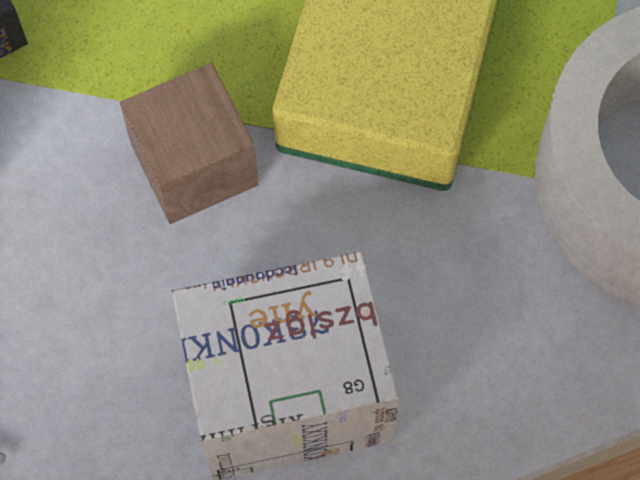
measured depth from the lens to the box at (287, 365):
54 cm
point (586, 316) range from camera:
61 cm
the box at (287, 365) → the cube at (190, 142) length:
10 cm
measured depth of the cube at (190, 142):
60 cm
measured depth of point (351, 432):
57 cm
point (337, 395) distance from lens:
54 cm
